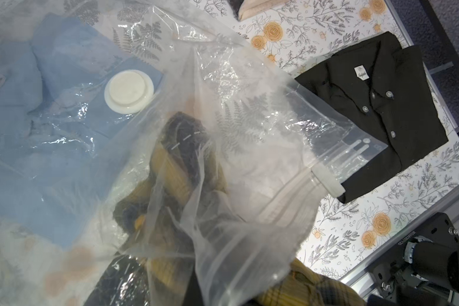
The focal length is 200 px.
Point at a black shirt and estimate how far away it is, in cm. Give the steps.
Location: (379, 107)
Opposite edges: (351, 46), (397, 173)
Apparent size = √((397 − 351)² + (173 − 46)²) = 135 px
Physical size ≈ 24.6 cm
Distance from the camera = focal length × physical size / apparent size = 200 × 24.6 / 135 = 36.4 cm
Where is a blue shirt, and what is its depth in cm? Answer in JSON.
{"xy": [11, 122], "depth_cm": 29.8}
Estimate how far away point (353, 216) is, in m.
0.369
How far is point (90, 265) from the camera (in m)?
0.301
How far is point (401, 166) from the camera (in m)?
0.370
